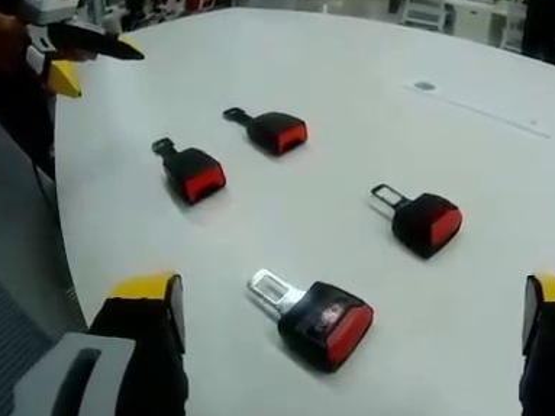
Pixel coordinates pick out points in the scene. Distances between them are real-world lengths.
the spot at pixel (234, 284) ↔ the spot at pixel (141, 0) distance: 221.7 inches
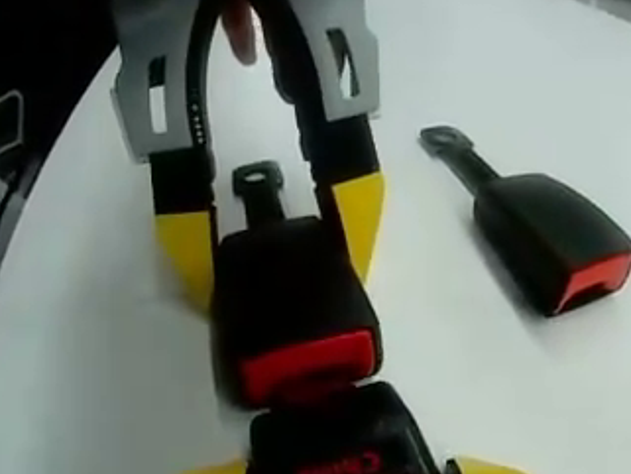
the spot at pixel (453, 154) ↔ the spot at pixel (508, 73) distance: 8.4 inches
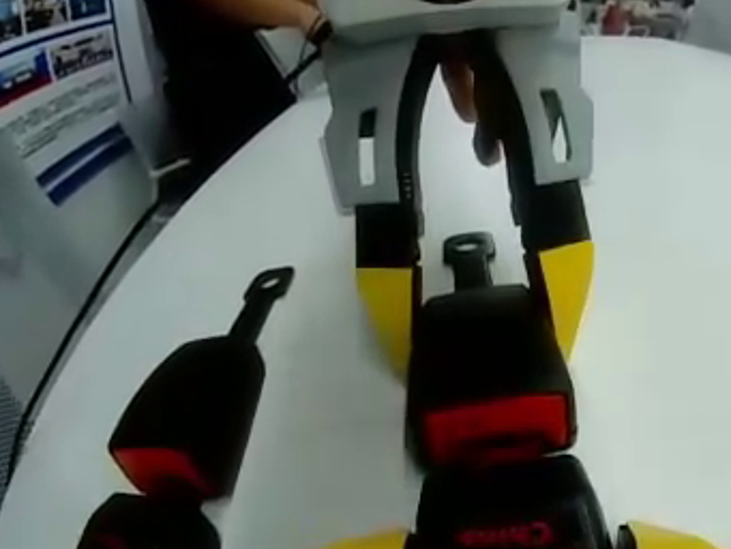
the spot at pixel (639, 16) ↔ the spot at pixel (329, 46) distance: 168.0 inches
